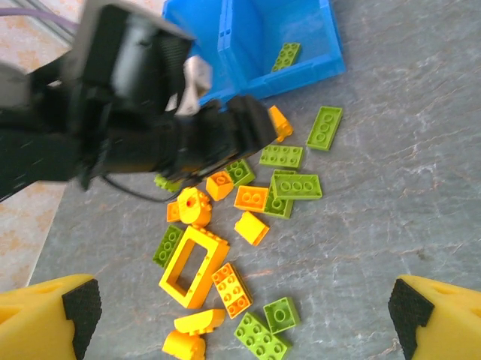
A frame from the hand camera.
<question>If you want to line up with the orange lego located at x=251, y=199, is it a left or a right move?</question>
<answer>Right</answer>
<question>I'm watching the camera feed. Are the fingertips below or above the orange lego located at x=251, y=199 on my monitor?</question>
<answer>Below</answer>
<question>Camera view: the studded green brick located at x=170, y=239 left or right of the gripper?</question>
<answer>Left</answer>
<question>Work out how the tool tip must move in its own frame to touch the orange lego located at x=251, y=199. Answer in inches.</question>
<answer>0.4 inches right; 5.5 inches down; 11.7 inches forward</answer>
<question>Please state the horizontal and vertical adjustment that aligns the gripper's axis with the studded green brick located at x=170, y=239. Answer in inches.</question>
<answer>4.5 inches left; 8.6 inches down</answer>
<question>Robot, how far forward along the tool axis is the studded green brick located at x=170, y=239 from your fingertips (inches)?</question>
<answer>12.0 inches</answer>
